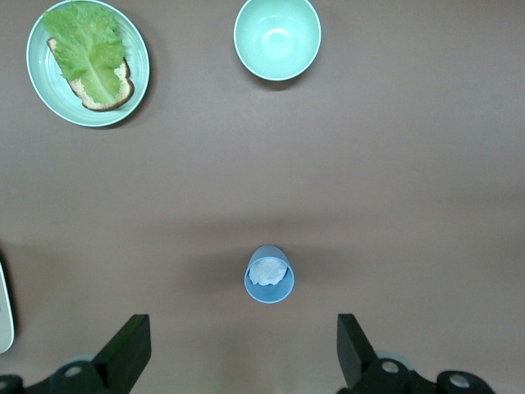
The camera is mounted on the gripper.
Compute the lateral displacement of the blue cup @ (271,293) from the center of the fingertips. 0.020 m right
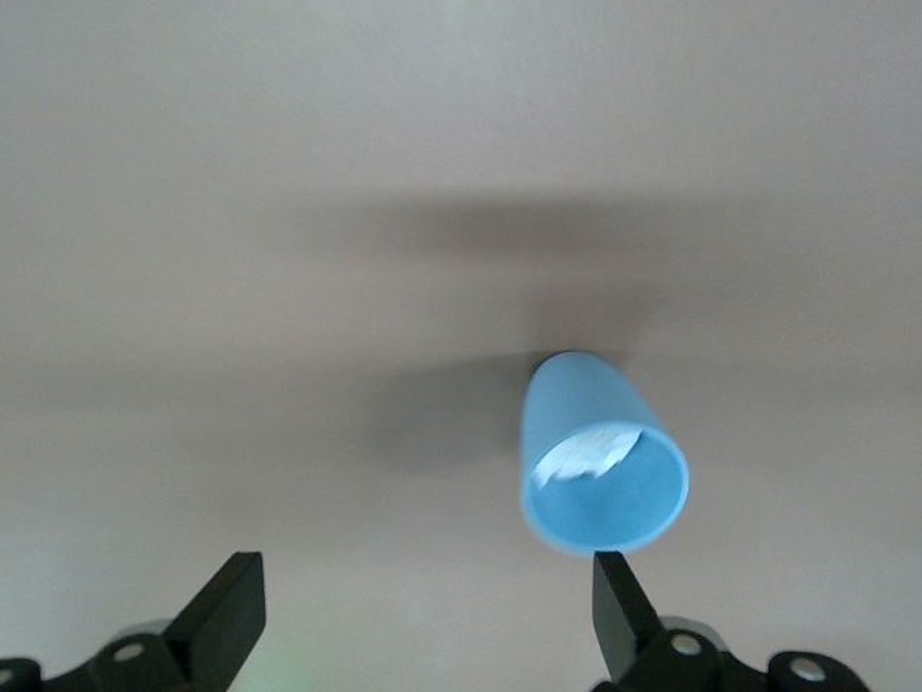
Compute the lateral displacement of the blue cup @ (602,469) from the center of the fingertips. 0.090 m right
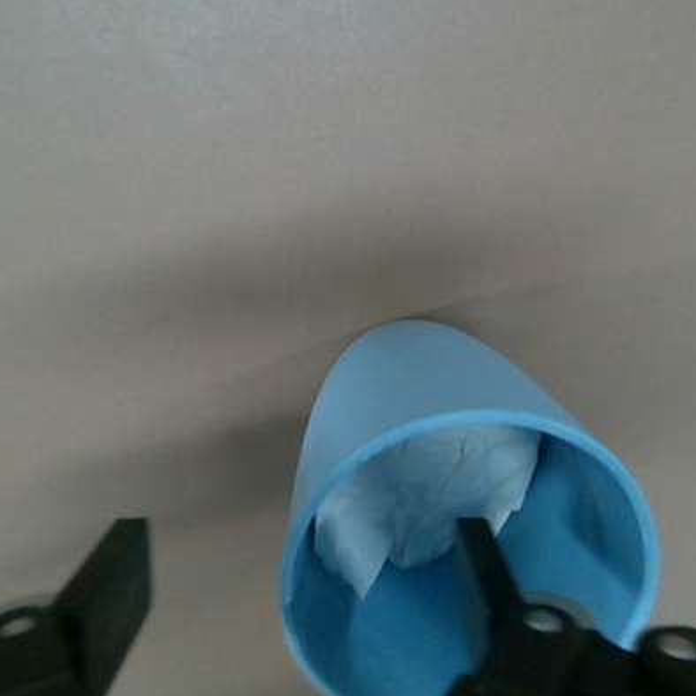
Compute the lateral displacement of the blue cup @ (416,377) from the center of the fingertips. 0.028 m right
